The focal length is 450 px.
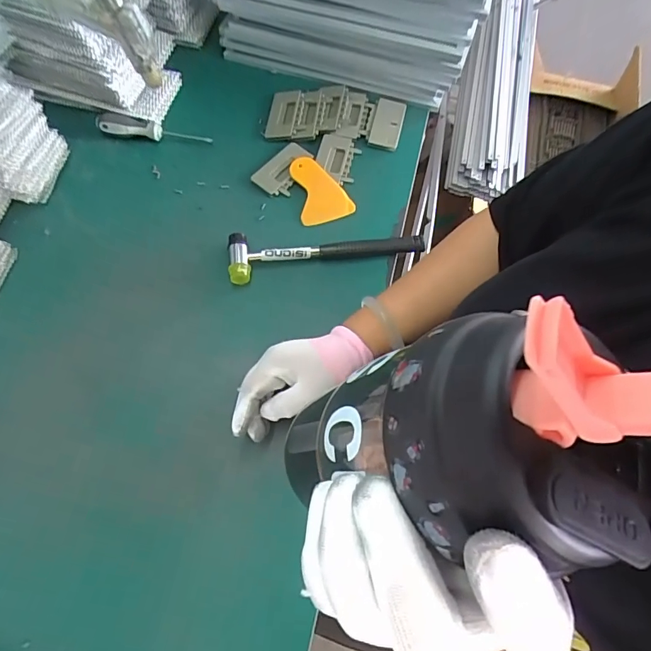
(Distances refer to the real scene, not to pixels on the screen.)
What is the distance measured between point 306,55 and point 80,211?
0.39 metres

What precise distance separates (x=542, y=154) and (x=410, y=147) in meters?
0.67

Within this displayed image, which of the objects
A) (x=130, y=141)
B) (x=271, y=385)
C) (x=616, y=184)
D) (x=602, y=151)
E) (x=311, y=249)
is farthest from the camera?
(x=130, y=141)

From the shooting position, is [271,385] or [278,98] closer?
[271,385]

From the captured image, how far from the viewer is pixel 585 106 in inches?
43.89

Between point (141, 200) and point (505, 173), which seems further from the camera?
point (505, 173)

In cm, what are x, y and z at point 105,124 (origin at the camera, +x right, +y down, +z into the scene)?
(-30.0, -27.3, 60.9)

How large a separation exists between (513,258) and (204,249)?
0.36 metres

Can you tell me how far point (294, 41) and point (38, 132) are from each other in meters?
0.37

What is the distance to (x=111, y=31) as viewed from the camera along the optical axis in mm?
220

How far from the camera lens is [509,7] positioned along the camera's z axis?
0.87 meters

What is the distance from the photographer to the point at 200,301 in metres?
0.55

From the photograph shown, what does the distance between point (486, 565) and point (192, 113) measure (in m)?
0.68

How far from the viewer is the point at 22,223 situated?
1.873 feet

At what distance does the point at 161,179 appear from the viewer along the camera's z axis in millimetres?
607

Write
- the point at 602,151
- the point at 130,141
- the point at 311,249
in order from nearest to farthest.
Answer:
the point at 602,151 < the point at 311,249 < the point at 130,141

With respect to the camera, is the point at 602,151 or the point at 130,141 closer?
the point at 602,151

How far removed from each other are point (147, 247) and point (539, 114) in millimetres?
1037

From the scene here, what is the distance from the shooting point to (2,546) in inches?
18.01

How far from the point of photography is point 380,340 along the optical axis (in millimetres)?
452

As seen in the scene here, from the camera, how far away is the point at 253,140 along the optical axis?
0.62 m

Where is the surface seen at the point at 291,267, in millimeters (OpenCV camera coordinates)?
(-43, -72, 557)

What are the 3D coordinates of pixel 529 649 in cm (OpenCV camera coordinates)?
(5.8, 9.2, 12.7)
